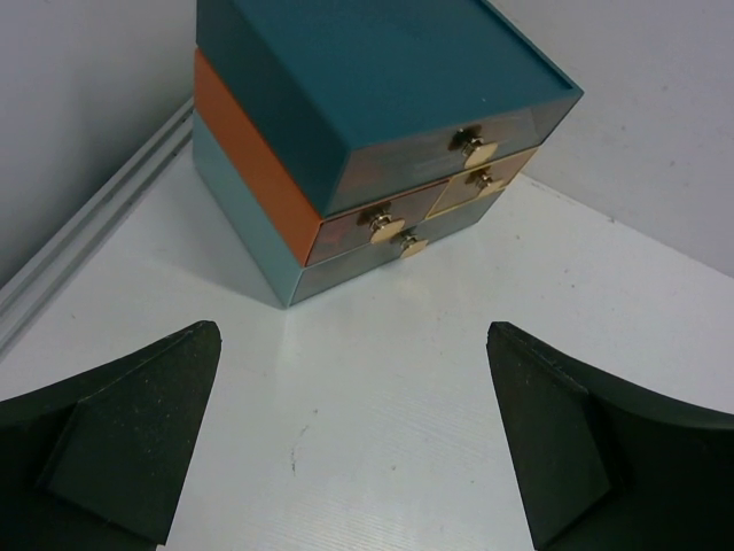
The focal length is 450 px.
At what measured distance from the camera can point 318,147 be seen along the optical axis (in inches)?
12.81

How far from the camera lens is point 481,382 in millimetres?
517

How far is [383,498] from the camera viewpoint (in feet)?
1.363

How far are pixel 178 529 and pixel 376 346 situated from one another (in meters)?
0.251

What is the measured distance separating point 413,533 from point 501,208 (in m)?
0.490

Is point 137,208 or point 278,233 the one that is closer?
point 278,233

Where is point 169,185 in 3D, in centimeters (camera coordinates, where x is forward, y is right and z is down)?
(52.6, -23.7, -11.3)

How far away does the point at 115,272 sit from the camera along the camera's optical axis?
17.68 inches

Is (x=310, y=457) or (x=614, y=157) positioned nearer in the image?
(x=310, y=457)

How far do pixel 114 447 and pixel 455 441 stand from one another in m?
0.426

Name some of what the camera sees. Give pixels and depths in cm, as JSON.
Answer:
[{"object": "cabinet", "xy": [367, 80], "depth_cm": 35.3}]

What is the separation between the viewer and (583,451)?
0.084 meters

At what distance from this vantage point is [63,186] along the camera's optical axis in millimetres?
529

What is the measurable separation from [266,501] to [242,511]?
21 mm

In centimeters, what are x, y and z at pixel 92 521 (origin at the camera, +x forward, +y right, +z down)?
(8.3, -5.2, 4.5)

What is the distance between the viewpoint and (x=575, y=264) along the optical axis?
2.272ft

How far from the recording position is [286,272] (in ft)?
1.467
